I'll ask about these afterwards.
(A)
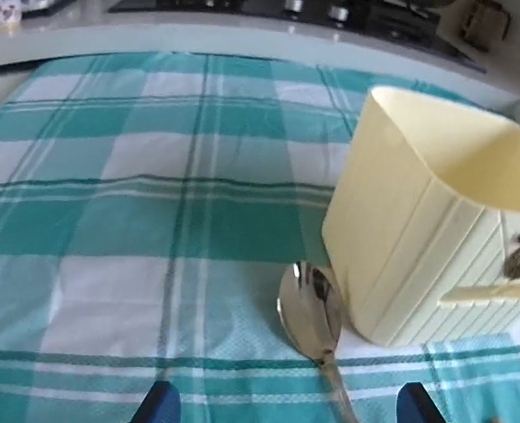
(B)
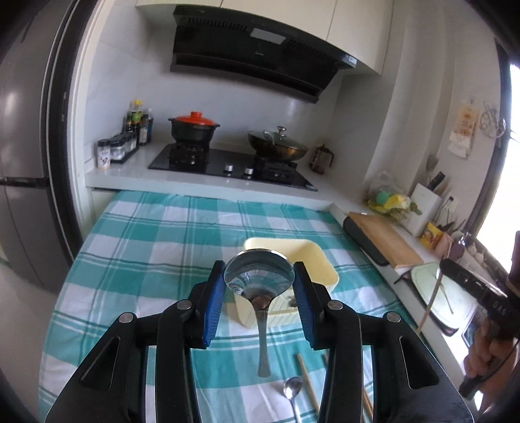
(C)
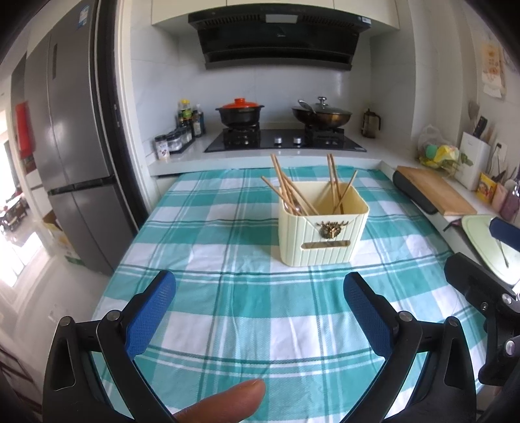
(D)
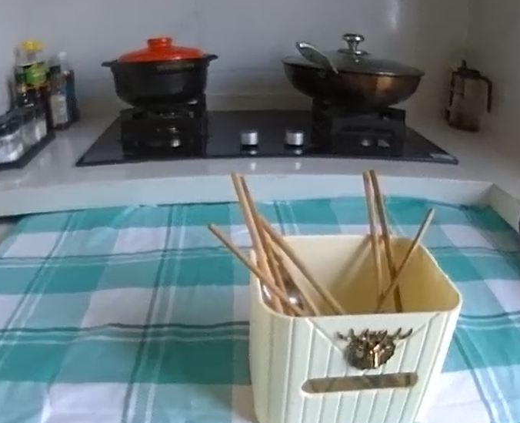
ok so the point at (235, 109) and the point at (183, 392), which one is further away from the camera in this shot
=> point at (235, 109)
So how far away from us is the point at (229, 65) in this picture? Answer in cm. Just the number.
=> 129.4
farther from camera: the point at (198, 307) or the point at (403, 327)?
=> point at (198, 307)
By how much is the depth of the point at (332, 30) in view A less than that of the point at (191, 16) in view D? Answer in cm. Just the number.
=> 58.4
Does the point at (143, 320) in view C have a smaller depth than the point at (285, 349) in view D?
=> Yes
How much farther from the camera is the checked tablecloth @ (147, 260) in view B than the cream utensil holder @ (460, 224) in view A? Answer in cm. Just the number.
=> 23.3
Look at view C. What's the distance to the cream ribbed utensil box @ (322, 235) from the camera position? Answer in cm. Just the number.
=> 33.9
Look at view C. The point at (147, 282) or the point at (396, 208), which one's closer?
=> point at (147, 282)
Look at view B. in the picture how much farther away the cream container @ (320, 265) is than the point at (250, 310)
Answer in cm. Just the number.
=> 7.0
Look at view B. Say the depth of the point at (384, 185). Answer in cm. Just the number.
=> 89.2
